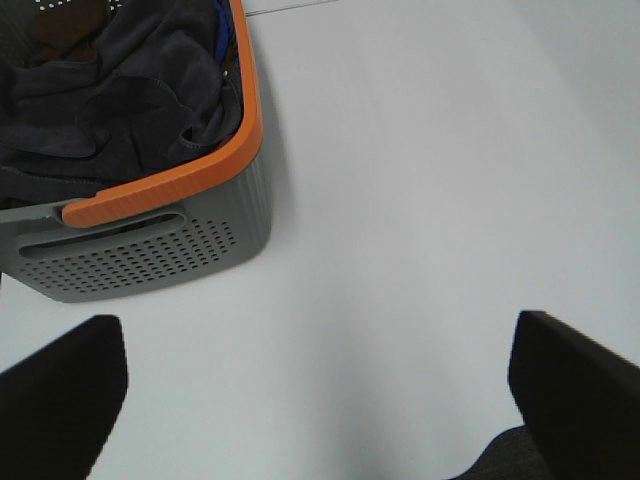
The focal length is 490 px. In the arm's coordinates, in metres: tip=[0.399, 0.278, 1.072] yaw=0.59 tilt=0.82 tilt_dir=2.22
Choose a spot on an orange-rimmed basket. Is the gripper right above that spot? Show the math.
Orange-rimmed basket: pixel (149, 255)
Where the gripper would land: (333, 428)
Offset right in the picture: about -0.152 m
Offset up in the picture: about 0.129 m
Picture right, in the arm's axes = (cos(yaw), sin(yaw)) = (cos(0.59), sin(0.59)) = (0.831, 0.556)
Picture up, in the arm's axes = (-sin(yaw), cos(yaw)) = (-0.556, 0.831)
Move = offset right * picture right + offset up * picture up = -0.152 * (0.831, 0.556) + 0.129 * (-0.556, 0.831) = (-0.198, 0.023) m
Target = tip + move = (0.399, 0.278) + (-0.198, 0.023) = (0.201, 0.301) m
Distance to move = sqrt((-0.198)^2 + 0.023^2) = 0.199 m
Lined up (within 0.02 m)? 0.199 >= 0.02, so no
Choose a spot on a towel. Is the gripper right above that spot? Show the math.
Towel: pixel (120, 90)
Where the gripper would land: (333, 428)
Offset right in the picture: about -0.202 m
Offset up in the picture: about 0.297 m
Picture right, in the arm's axes = (cos(yaw), sin(yaw)) = (cos(0.59), sin(0.59)) = (0.831, 0.556)
Picture up, in the arm's axes = (-sin(yaw), cos(yaw)) = (-0.556, 0.831)
Move = offset right * picture right + offset up * picture up = -0.202 * (0.831, 0.556) + 0.297 * (-0.556, 0.831) = (-0.333, 0.134) m
Target = tip + move = (0.399, 0.278) + (-0.333, 0.134) = (0.066, 0.412) m
Distance to move = sqrt((-0.333)^2 + 0.134^2) = 0.359 m
Lined up (within 0.02 m)? 0.359 >= 0.02, so no
